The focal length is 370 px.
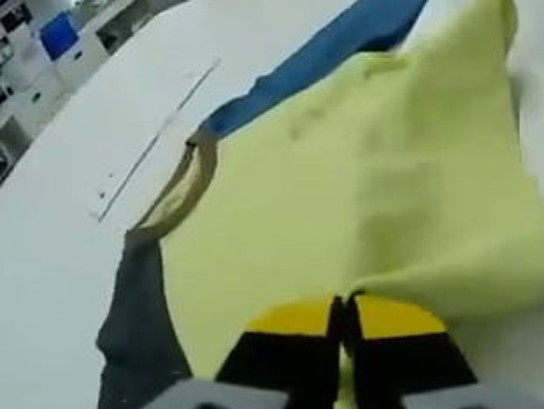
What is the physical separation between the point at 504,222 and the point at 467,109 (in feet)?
0.323

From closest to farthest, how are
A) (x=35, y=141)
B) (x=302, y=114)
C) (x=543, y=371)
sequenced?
1. (x=543, y=371)
2. (x=302, y=114)
3. (x=35, y=141)

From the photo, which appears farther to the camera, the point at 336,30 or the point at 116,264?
the point at 336,30

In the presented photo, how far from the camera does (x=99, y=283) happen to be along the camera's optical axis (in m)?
0.330

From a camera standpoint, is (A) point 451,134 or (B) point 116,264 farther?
(B) point 116,264

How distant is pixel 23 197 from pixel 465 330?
0.741 metres

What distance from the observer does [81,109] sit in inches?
30.25

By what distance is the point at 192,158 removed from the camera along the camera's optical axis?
376mm

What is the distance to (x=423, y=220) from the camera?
20.6 cm

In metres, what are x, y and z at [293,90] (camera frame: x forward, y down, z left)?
(0.370, -0.117, -0.021)

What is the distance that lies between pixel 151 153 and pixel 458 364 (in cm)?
42.5

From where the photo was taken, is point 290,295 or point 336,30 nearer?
point 290,295

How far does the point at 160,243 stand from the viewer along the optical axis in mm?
317

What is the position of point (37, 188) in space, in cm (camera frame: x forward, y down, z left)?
(59.3, -0.8, 44.1)

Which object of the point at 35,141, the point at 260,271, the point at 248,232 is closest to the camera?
the point at 260,271

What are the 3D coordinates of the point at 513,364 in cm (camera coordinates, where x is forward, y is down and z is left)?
(13.9, 8.4, -10.9)

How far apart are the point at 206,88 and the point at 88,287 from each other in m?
0.298

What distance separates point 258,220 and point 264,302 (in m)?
0.070

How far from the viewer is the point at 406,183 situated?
0.225 meters

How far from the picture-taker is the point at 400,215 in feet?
0.702

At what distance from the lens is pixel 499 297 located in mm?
152

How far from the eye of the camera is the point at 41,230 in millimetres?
472

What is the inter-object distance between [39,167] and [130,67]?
12.24 inches
